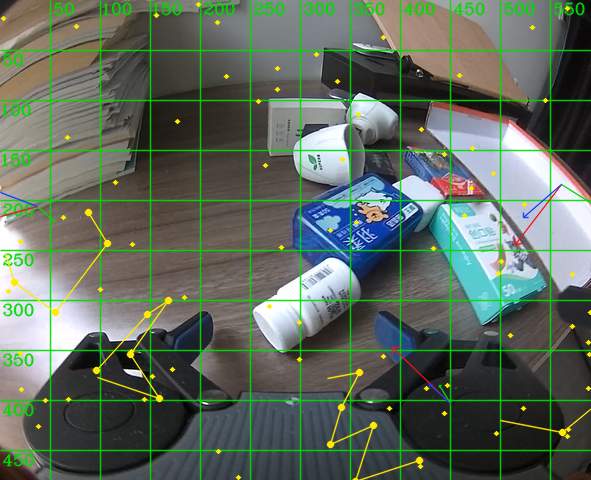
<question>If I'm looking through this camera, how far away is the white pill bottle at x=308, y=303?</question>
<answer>~13.9 centimeters</answer>
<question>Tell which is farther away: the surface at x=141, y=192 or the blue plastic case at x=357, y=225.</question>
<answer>The surface at x=141, y=192</answer>
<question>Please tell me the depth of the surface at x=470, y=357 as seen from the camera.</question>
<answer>~7.1 centimeters</answer>
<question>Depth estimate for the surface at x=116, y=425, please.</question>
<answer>~4.2 centimeters</answer>
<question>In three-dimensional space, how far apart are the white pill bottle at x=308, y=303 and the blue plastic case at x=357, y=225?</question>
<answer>~6.4 centimeters</answer>
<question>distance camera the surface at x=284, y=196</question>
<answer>~23.5 centimeters</answer>
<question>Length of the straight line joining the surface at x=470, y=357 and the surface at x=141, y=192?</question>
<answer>~27.9 centimeters</answer>
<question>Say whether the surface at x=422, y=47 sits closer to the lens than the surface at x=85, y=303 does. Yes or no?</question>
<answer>No</answer>
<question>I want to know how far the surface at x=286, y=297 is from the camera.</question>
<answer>~14.1 centimeters</answer>
